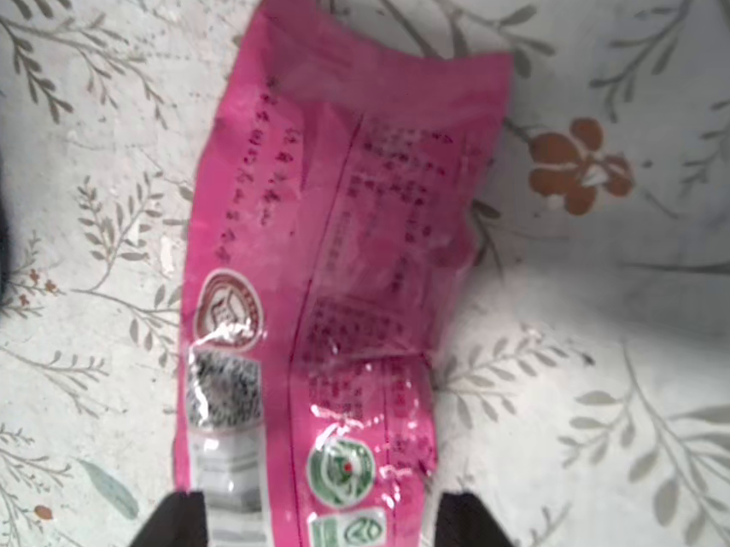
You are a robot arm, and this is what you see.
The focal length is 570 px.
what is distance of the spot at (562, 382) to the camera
~13.5 cm
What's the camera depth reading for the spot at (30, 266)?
~17.3 cm
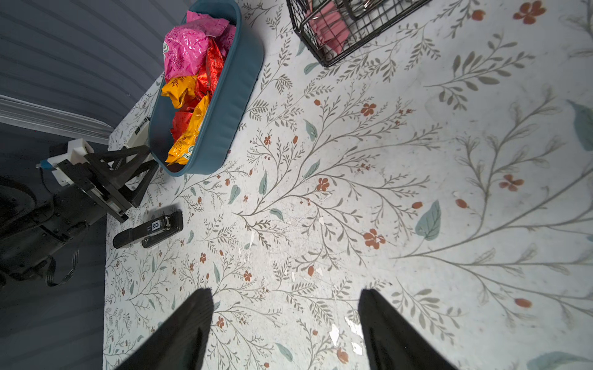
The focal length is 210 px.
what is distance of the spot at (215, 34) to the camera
~29.1 cm
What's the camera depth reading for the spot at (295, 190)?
~26.7 cm
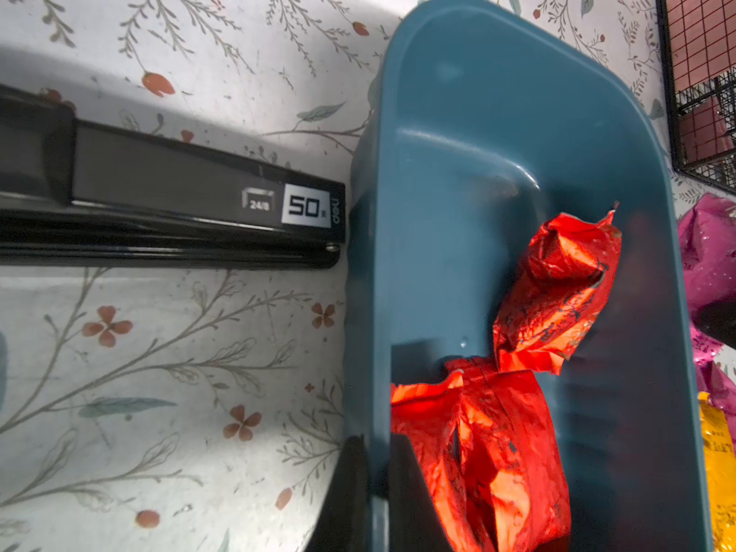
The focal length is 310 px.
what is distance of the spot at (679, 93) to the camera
~30.1 cm
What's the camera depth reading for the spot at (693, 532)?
~13.4 cm
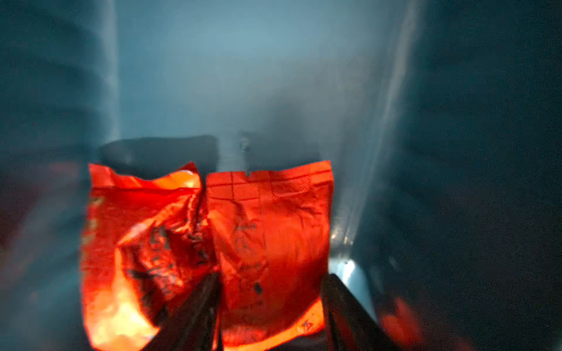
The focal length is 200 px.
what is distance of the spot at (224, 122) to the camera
~10.0 cm
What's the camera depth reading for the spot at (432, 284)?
~7.2 cm
